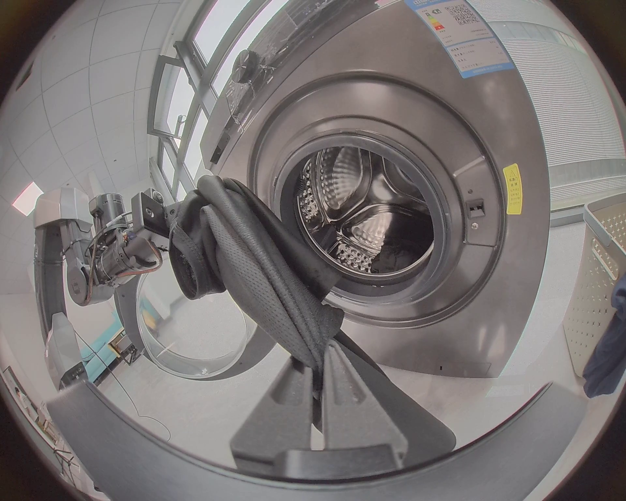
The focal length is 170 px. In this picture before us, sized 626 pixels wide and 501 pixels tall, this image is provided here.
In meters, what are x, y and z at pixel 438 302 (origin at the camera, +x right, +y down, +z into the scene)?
(0.205, 0.087, 0.233)

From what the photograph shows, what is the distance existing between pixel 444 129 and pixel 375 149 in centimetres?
8.0

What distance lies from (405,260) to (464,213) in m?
0.272

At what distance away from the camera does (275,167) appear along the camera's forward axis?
28.2 centimetres

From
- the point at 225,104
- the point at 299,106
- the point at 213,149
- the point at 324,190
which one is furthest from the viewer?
the point at 324,190

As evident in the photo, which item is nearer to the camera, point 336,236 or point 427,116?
point 427,116

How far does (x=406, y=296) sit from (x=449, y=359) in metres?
0.225

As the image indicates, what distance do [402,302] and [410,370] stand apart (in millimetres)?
305

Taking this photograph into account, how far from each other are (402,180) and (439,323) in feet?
1.185

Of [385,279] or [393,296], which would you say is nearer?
[393,296]

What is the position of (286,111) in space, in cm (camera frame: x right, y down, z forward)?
(-4.1, -20.5, 20.6)

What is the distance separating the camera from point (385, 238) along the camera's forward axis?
0.549m

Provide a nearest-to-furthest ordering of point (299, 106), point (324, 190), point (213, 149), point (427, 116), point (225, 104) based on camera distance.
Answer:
1. point (427, 116)
2. point (299, 106)
3. point (225, 104)
4. point (213, 149)
5. point (324, 190)

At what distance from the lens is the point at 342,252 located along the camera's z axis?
613 millimetres

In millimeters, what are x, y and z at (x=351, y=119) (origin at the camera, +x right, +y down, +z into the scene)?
(46, -160, 173)

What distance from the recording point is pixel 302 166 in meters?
0.269

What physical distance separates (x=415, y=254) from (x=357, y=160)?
0.313 m

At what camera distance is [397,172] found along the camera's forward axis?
1.329 ft

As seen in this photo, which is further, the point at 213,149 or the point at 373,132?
the point at 213,149

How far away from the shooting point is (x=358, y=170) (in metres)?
0.471

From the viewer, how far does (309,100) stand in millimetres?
181

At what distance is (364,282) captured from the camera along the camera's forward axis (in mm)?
389

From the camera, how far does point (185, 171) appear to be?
2.193 m
